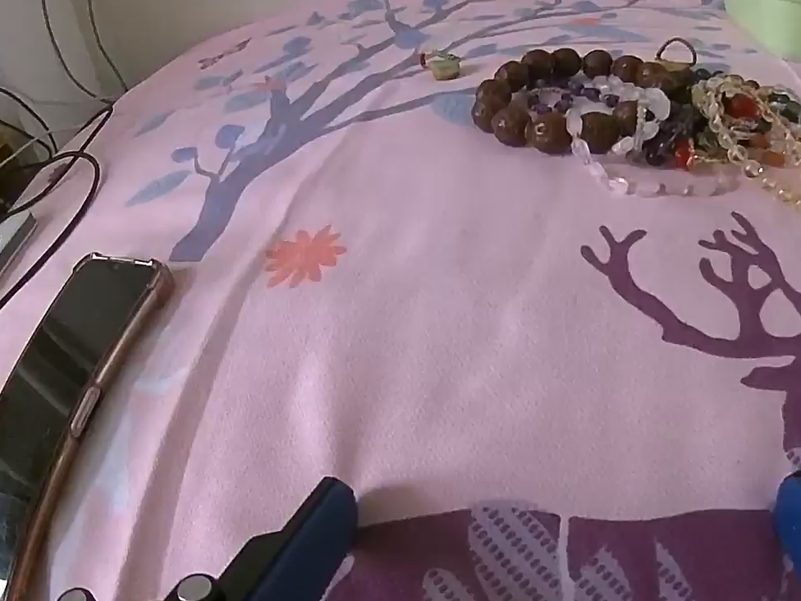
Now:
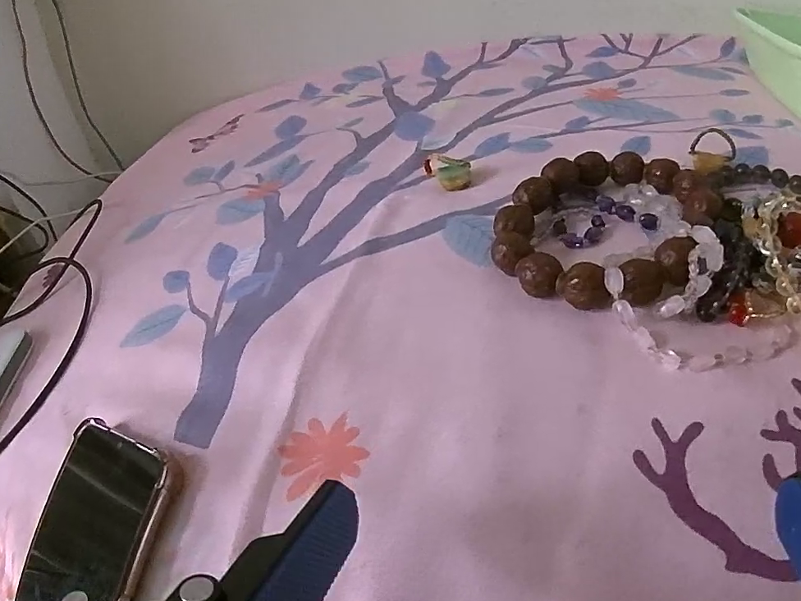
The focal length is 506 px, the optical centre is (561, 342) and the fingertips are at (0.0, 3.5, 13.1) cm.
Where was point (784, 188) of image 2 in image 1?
[736, 81]
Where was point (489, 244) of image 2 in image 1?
[470, 108]
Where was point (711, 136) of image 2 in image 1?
[675, 45]
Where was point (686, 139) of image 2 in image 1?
[654, 49]
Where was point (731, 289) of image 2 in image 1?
[676, 135]
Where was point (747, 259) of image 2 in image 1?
[693, 120]
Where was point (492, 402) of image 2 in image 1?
[459, 211]
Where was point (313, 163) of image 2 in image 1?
[318, 66]
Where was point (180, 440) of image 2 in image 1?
[175, 260]
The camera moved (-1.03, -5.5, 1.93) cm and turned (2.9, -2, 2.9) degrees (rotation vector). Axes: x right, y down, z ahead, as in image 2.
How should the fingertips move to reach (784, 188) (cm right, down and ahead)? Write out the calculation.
Same point in image 1: (736, 81)
Lens distortion: too large to triangulate
Depth ≈ 22.4 cm
Right of the camera ≈ 11.1 cm
Down from the camera ≈ -7.6 cm
From the fingertips = (right, down, depth) − fingertips = (11.1, -7.6, 22.4) − (0.0, 3.5, 13.1) = (11.1, -11.1, 9.3) cm
If I closed now, would that point be between the fingertips? no
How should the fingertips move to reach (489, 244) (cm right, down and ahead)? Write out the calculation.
Same point in image 1: (470, 108)
Lens distortion: too large to triangulate
Depth ≈ 20.8 cm
Right of the camera = (x − centre x) × depth ÷ focal length = (489 − 561) × 20.8 ÷ 506 = -3.0 cm
Down from the camera = (y − centre y) × depth ÷ focal length = (244 − 342) × 20.8 ÷ 506 = -4.0 cm
From the fingertips = (right, down, depth) − fingertips = (-3.0, -4.0, 20.8) − (0.0, 3.5, 13.1) = (-3.0, -7.5, 7.7) cm
If I closed now, would that point be between the fingertips? no
